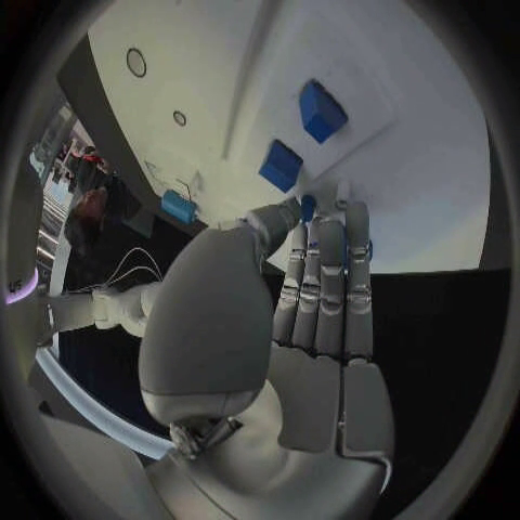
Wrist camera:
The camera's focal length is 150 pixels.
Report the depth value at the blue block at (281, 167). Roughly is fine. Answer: 8 cm
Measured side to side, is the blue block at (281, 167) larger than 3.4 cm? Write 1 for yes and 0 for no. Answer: 0
